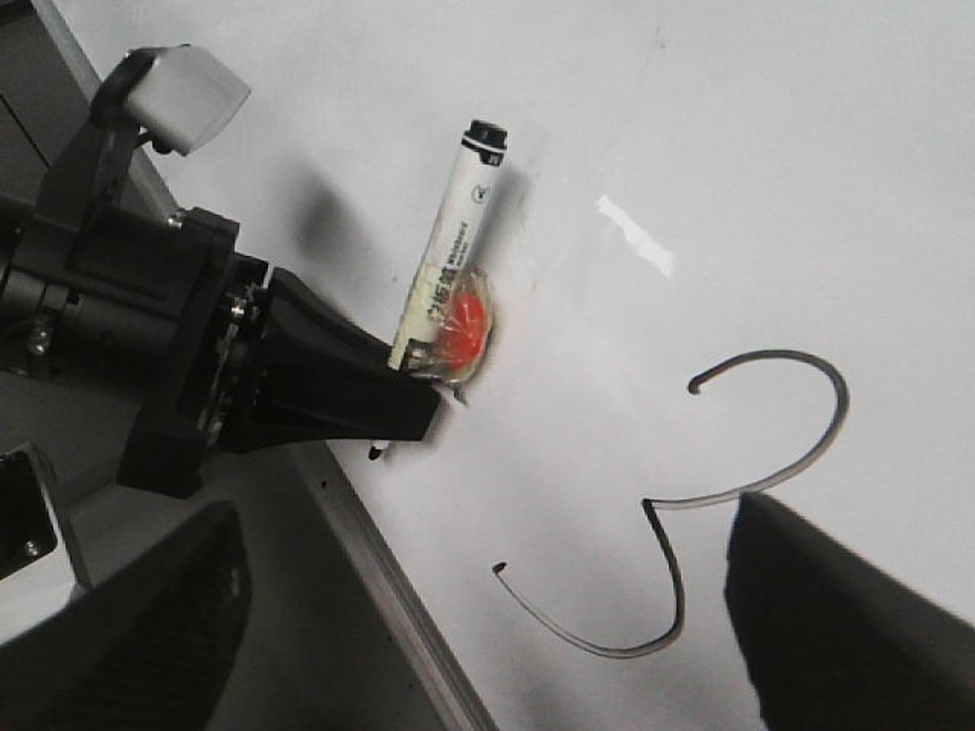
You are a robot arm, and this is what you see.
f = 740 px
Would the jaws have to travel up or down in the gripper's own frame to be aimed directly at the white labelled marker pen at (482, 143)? Up
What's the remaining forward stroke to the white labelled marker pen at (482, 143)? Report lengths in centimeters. About 16.1cm
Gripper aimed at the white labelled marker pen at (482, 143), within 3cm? No
